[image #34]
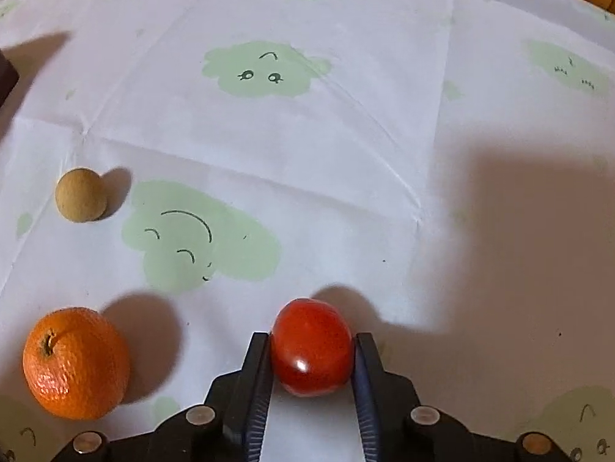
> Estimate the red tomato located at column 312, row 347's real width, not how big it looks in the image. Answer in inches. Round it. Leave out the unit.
1
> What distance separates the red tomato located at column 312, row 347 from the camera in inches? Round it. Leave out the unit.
4
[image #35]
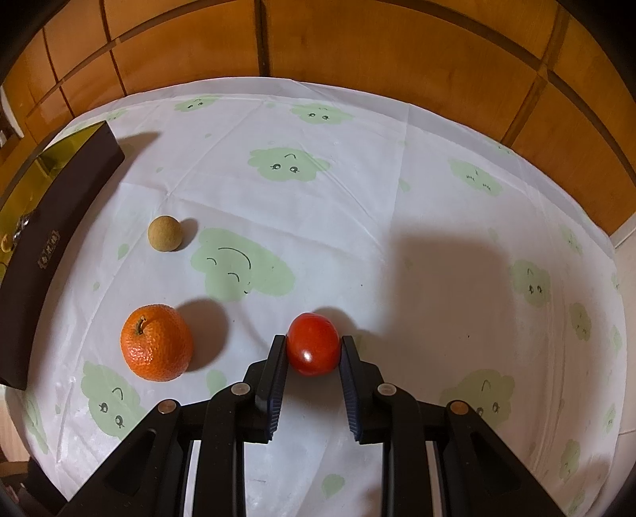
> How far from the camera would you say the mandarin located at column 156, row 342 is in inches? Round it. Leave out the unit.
4
